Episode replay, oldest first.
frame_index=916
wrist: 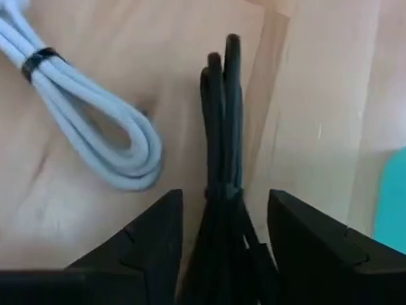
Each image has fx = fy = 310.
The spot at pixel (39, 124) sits 4.5 inches from the camera.
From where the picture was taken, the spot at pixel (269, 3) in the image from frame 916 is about 5.7 inches away.
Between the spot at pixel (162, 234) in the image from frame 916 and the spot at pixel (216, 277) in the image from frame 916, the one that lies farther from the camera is the spot at pixel (216, 277) in the image from frame 916.
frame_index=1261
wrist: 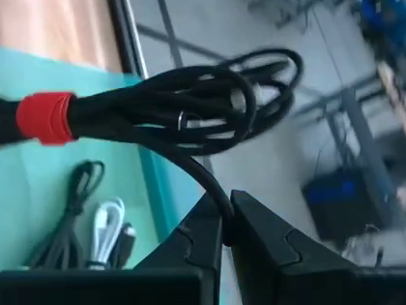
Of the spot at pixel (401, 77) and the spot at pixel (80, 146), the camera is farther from the spot at pixel (401, 77).
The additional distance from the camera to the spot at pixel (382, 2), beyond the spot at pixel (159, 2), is 90.9 inches.
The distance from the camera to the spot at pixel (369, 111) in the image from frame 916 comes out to 5.7 inches.
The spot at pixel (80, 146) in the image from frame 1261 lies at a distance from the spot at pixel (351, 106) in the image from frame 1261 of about 108.9 inches.
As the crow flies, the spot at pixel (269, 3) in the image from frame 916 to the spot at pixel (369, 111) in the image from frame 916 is 2.7 inches.
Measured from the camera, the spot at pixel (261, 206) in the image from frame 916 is 4.9 inches away.
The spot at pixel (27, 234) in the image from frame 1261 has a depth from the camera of 10.0 inches.
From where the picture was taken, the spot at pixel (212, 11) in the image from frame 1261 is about 101.2 inches away.
